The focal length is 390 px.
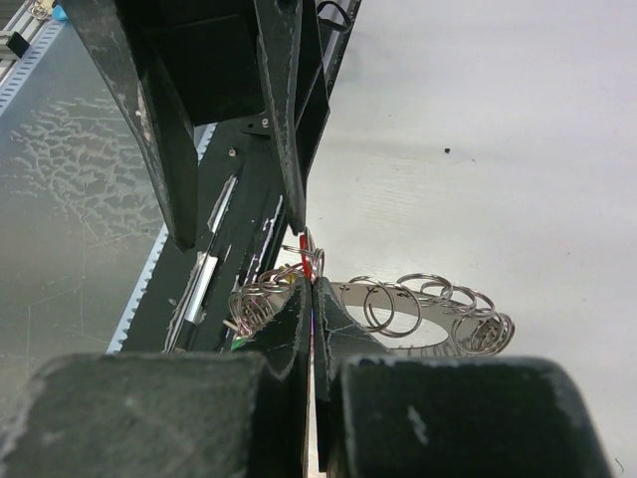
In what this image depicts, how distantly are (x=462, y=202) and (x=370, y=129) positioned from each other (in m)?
0.135

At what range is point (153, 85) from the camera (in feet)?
0.483

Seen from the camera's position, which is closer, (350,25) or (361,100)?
(361,100)

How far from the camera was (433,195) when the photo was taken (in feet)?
1.303

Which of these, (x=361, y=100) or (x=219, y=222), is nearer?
(x=219, y=222)

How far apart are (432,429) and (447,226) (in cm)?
37.1

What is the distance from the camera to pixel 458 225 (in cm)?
38.0

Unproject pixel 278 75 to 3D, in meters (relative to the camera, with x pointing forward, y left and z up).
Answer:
(0.138, 0.014, 0.059)

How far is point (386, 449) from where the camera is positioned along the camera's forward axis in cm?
3.0

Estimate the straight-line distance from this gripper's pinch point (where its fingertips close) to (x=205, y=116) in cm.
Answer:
10.4

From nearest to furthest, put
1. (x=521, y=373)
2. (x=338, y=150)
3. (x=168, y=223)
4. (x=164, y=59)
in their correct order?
(x=521, y=373), (x=168, y=223), (x=164, y=59), (x=338, y=150)

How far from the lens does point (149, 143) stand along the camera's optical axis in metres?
0.141

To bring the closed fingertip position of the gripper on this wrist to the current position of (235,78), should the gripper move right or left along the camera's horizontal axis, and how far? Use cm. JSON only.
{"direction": "left", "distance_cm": 3.7}

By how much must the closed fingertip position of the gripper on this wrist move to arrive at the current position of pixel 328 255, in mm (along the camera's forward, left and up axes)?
(241, -12, 2)

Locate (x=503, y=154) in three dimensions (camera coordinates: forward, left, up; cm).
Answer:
(40.3, -19.3, 8.9)

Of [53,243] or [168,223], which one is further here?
[53,243]

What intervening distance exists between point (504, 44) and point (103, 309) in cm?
54.8

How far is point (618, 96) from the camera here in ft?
1.340

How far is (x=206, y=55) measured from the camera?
6.61 inches

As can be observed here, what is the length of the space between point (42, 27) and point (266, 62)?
0.721m

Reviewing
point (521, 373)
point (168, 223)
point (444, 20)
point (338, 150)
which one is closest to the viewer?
point (521, 373)

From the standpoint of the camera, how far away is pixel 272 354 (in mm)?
77

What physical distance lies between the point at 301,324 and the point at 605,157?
42.1 centimetres

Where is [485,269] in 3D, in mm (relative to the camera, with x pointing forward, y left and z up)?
(358, -154, -27)

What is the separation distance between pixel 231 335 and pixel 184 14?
0.931ft

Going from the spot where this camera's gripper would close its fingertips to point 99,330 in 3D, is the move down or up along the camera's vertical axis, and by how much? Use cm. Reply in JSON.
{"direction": "down", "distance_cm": 7.5}

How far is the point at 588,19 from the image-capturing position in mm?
458
